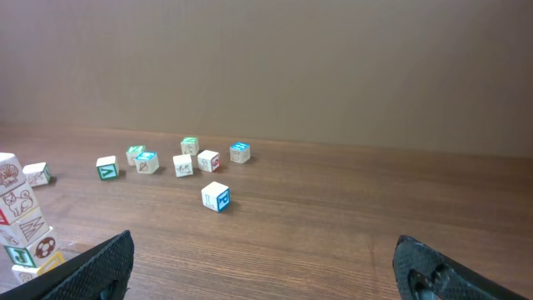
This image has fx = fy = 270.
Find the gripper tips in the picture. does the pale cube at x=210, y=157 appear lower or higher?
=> Higher
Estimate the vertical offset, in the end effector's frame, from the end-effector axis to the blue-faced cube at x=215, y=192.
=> Down: 152 mm
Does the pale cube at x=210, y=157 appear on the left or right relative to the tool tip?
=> Left
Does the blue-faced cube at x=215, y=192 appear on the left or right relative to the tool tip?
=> Left
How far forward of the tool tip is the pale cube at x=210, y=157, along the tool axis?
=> 379 mm
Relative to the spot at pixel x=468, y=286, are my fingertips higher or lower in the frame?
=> Higher
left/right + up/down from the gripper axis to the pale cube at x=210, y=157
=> Left: 103 mm, down: 151 mm
